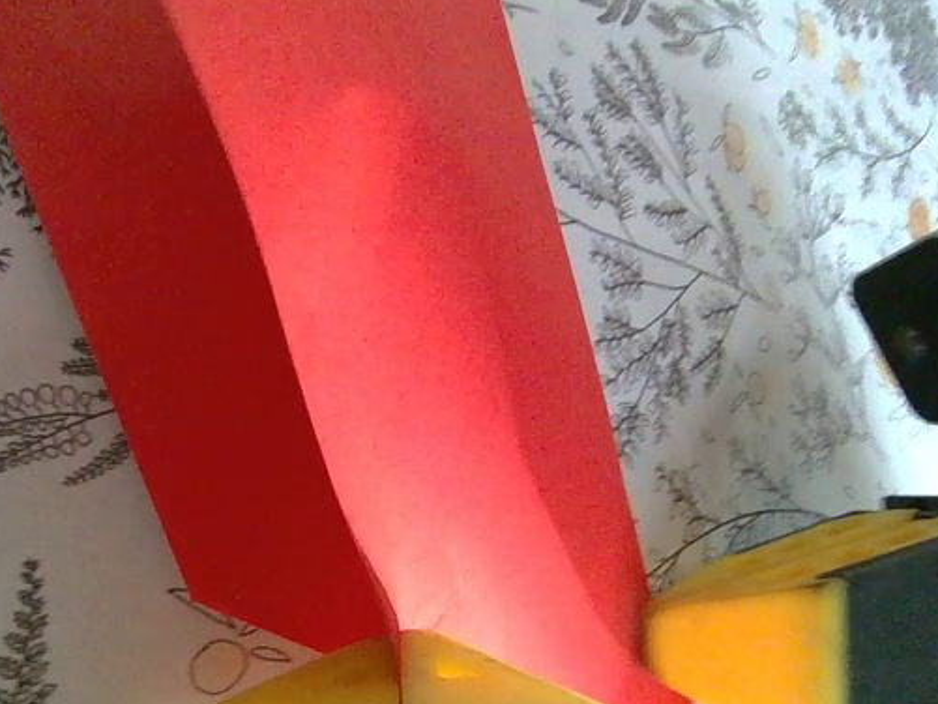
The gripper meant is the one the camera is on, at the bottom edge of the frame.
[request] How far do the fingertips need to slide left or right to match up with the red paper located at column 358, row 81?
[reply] Left: 0.007 metres
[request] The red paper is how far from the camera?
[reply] 0.123 metres
